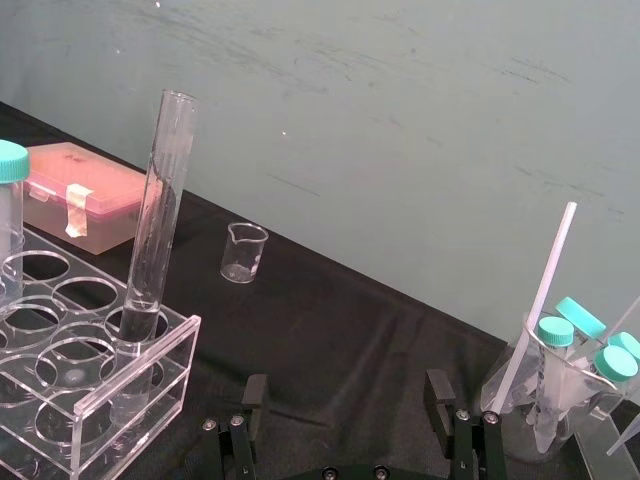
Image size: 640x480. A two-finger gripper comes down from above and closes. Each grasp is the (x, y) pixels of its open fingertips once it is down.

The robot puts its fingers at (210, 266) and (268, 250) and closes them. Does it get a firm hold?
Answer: Yes

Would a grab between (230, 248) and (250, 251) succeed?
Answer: No

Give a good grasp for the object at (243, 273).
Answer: [[211, 249], [270, 264]]

